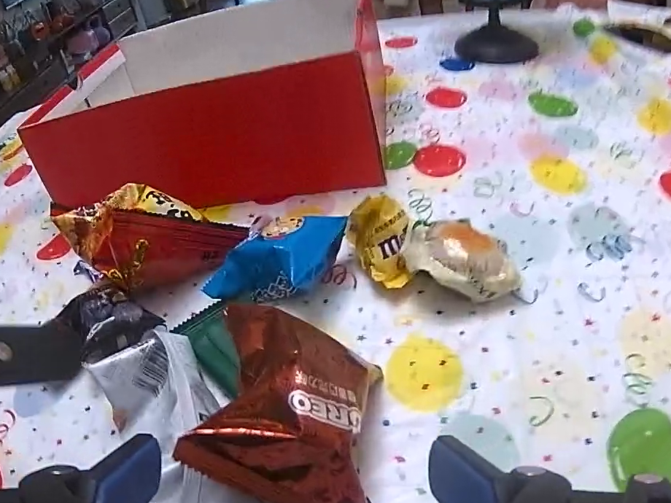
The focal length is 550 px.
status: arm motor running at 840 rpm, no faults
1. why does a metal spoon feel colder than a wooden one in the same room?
metal conducts heat away from your hand faster than wood does.
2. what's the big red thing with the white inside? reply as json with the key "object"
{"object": "open box"}
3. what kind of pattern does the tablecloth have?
it's white with colourful balloon-like ovals, curly streamers and little confetti specks.
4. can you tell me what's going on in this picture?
a bunch of small wrapped snacks in shiny packets sit on a colourful party tablecloth in front of an open box, with parts of a gripper showing at the edge.
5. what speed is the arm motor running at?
840 rpm
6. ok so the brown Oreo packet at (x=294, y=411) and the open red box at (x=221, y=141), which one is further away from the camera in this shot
the open red box
